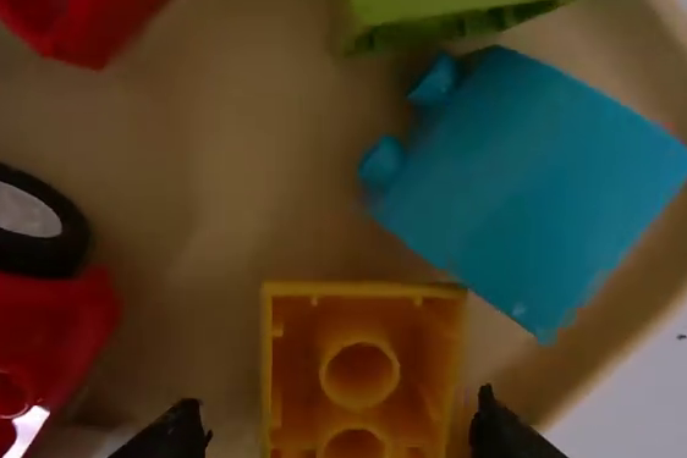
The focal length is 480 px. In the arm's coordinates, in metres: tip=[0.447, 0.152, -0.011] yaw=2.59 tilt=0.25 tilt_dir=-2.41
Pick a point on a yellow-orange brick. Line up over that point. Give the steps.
Yellow-orange brick: at (352, 420)
Where the gripper would land: (335, 426)
Error right in the image ≈ 0.001 m
Error up in the image ≈ 0.009 m
Image right, in the arm's axes = (cos(yaw), sin(yaw)) = (cos(2.59), sin(2.59)) = (-0.852, 0.524)
Image up, in the arm's axes = (-sin(yaw), cos(yaw)) = (-0.524, -0.852)
Move = error right × image right + error up × image up = 0.001 × (-0.852, 0.524) + 0.009 × (-0.524, -0.852) = (-0.006, -0.007) m
New position = tip + move = (0.447, 0.152) + (-0.006, -0.007) = (0.441, 0.145) m
Length of the move = √((-0.006)² + (-0.007)²) = 0.009 m
Lined up before the move (within 0.02 m)? 0.009 < 0.02, so yes
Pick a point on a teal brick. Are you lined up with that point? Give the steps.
Teal brick: at (537, 181)
Where the gripper would land: (335, 426)
Error right in the image ≈ 0.027 m
Error up in the image ≈ 0.050 m
Image right, in the arm's axes = (cos(yaw), sin(yaw)) = (cos(2.59), sin(2.59)) = (-0.852, 0.524)
Image up, in the arm's axes = (-sin(yaw), cos(yaw)) = (-0.524, -0.852)
Move = error right × image right + error up × image up = 0.027 × (-0.852, 0.524) + 0.050 × (-0.524, -0.852) = (-0.049, -0.028) m
New position = tip + move = (0.447, 0.152) + (-0.049, -0.028) = (0.398, 0.124) m
Length of the move = √((-0.049)² + (-0.028)²) = 0.056 m
Lined up (within 0.02 m)? 0.056 ≥ 0.02, so no
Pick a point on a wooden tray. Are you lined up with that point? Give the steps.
Wooden tray: at (213, 114)
Where the gripper would land: (335, 426)
Error right in the image ≈ -0.022 m
Error up in the image ≈ 0.060 m
Image right, in the arm's axes = (cos(yaw), sin(yaw)) = (cos(2.59), sin(2.59)) = (-0.852, 0.524)
Image up, in the arm's axes = (-sin(yaw), cos(yaw)) = (-0.524, -0.852)
Move = error right × image right + error up × image up = -0.022 × (-0.852, 0.524) + 0.060 × (-0.524, -0.852) = (-0.013, -0.063) m
New position = tip + move = (0.447, 0.152) + (-0.013, -0.063) = (0.434, 0.089) m
Length of the move = √((-0.013)² + (-0.063)²) = 0.064 m
Lined up (within 0.02 m)? 0.064 ≥ 0.02, so no
